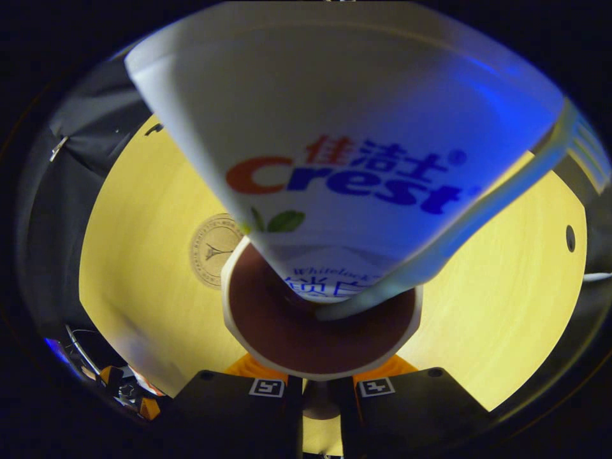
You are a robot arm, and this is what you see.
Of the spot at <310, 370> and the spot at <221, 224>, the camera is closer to the spot at <310, 370>.
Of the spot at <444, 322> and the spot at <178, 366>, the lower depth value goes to the spot at <444, 322>.
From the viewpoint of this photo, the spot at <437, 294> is 0.174 meters away.
